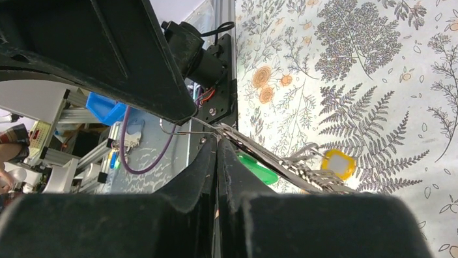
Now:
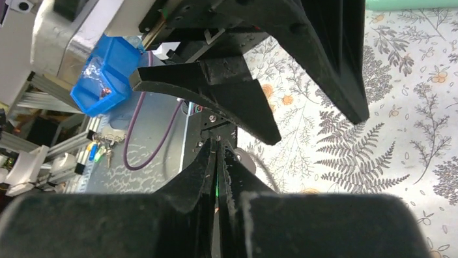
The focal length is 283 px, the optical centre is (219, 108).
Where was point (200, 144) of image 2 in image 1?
[203, 141]
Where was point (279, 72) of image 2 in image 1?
[276, 51]
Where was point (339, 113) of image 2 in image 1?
[341, 87]
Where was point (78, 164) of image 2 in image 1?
[100, 173]
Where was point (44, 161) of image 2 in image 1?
[76, 173]
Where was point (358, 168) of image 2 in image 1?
[367, 149]
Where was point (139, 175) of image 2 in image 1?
[151, 179]
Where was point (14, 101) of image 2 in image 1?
[54, 119]
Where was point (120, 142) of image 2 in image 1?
[134, 147]
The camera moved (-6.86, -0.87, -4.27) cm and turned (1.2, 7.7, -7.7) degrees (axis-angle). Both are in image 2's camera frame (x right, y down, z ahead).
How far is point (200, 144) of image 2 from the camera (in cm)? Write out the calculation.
In image 1: (203, 141)
Lens distortion: small
Corrected for the turn = (203, 141) rotated by (-1.2, -7.7, 7.7) degrees = (160, 143)
Shift in x = 160 - 200 = -40 px
Pixels from centre = 160 - 219 = -59 px
Depth = (focal length * move right - pixels from centre * move ahead) / shift = (283 * (-6.86) - (-59) * (-4.27)) / (-40) = (-1941.38 - 251.93) / (-40) = -2193.31 / (-40) = 54.8 cm
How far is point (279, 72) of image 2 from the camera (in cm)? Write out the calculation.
In image 1: (276, 51)
Lens distortion: small
Corrected for the turn = (276, 51) rotated by (-1.2, -7.7, 7.7) degrees = (244, 64)
Shift in x = 244 - 279 = -35 px
Pixels from centre = 244 - 219 = 25 px
Depth = (focal length * move right - pixels from centre * move ahead) / shift = (283 * (-6.86) - 25 * (-4.27)) / (-35) = (-1941.38 - (-106.75)) / (-35) = -1834.63 / (-35) = 52.4 cm
